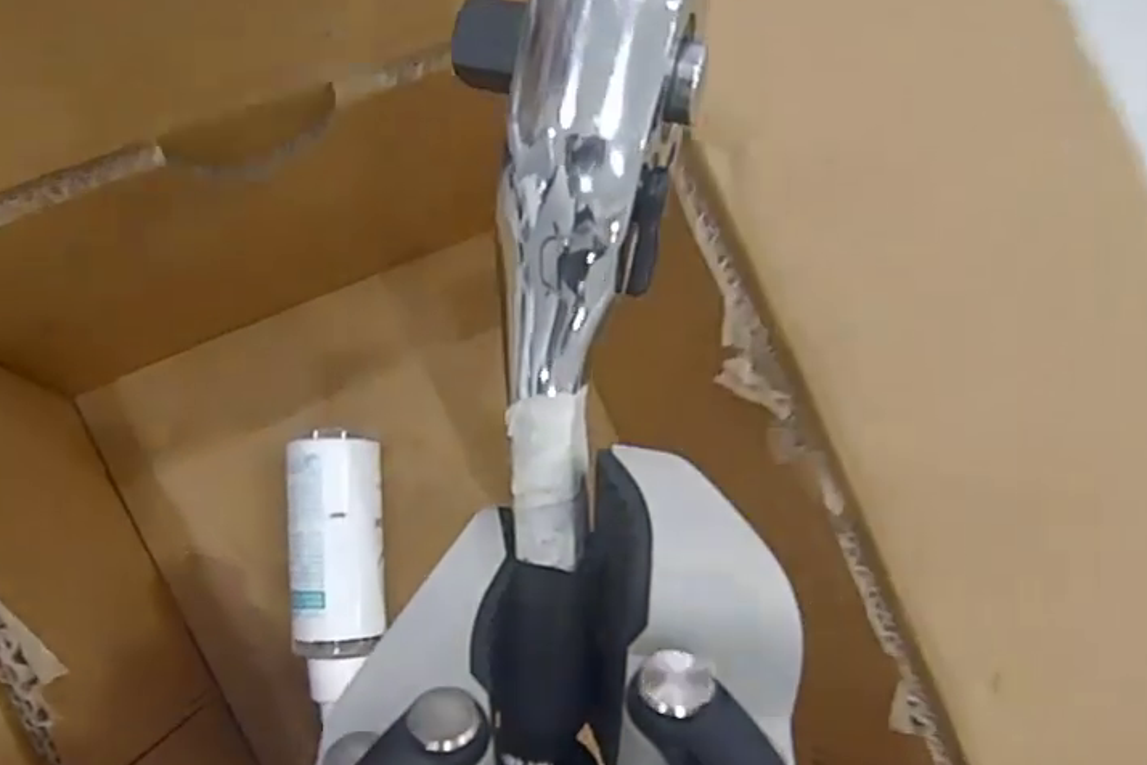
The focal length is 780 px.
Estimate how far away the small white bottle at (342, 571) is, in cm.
30.6
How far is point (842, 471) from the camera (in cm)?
23.9
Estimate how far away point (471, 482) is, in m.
0.365
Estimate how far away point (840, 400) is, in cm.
23.8
